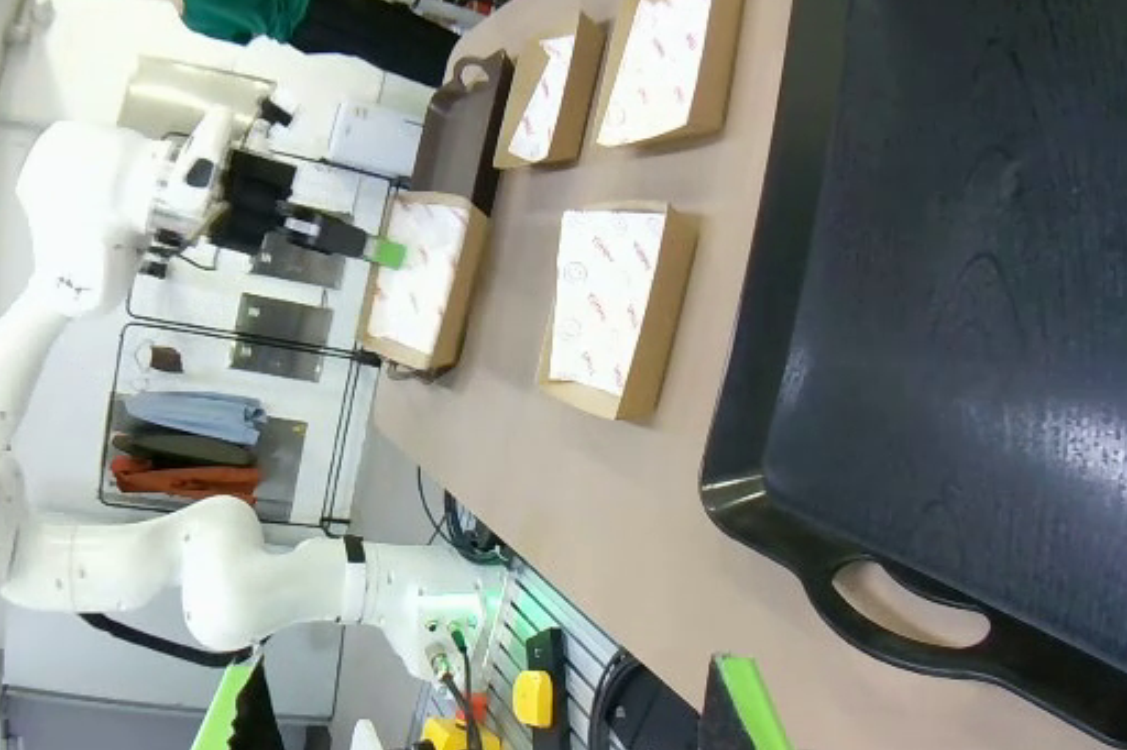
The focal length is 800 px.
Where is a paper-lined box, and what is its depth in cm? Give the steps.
Location: (624, 251)
Edge pixels: (599, 415), (634, 202)
Span in the image = √((634 - 599)² + (415 - 202)²) = 216 px
Real span ≈ 14.8 cm
Distance from the camera = focal length × real span / span in the image = 800 × 14.8 / 216 = 54.8 cm
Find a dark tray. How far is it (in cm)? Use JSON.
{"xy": [945, 403], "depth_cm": 29.7}
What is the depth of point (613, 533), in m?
0.532
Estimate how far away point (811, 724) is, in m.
0.344
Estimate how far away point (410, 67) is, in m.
2.625
